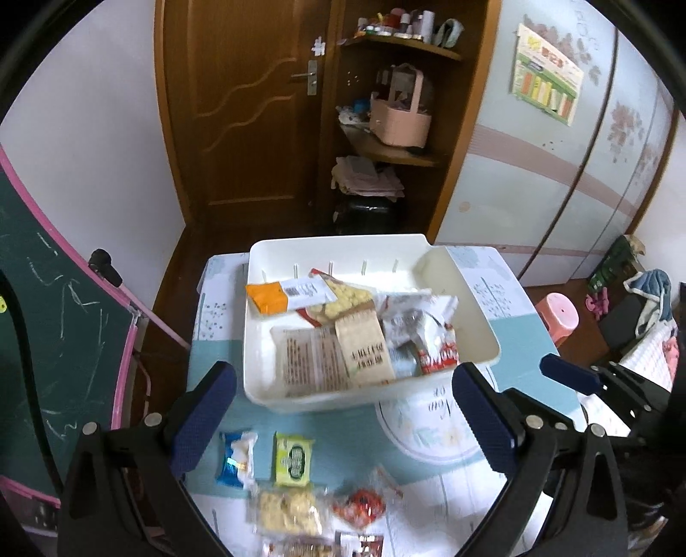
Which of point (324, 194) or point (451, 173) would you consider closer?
point (451, 173)

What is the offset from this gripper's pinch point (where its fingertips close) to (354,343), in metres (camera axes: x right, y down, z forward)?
(0.018, 0.034, 0.210)

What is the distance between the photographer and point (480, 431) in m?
0.076

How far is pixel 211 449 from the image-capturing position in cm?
26.2

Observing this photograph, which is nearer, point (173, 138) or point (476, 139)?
point (476, 139)

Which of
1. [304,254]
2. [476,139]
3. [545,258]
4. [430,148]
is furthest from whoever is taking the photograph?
[545,258]

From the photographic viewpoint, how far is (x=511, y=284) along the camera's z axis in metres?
0.508

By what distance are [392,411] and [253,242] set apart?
1.396 m

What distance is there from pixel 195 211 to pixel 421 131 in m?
1.357

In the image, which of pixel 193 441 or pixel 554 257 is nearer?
pixel 193 441

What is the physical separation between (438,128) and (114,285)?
1.085m

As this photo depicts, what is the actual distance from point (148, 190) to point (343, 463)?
135.3 centimetres

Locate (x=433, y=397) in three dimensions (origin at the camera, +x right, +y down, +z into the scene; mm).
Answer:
(132, 153, 339)

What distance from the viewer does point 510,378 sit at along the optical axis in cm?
35.9

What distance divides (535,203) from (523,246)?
0.294m

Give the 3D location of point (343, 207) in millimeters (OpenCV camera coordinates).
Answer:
(10, -393, 1200)

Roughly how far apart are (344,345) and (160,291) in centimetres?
121.2

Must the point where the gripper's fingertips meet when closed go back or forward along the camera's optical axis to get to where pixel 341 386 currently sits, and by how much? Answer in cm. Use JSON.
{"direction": "forward", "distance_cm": 17.2}

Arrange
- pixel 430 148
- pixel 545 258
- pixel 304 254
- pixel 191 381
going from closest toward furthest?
pixel 191 381
pixel 304 254
pixel 430 148
pixel 545 258

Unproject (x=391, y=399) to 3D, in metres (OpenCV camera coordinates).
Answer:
(0.069, 0.147, 0.332)

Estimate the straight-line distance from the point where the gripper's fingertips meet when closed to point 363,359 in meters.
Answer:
0.211

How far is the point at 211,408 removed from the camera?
0.081 metres

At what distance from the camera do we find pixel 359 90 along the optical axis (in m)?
1.025

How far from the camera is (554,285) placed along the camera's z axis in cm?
155.8

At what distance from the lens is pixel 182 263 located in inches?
52.58

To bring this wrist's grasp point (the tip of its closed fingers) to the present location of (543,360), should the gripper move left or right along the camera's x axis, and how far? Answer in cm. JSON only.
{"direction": "right", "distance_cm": 15.9}

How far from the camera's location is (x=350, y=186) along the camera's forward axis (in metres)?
1.092
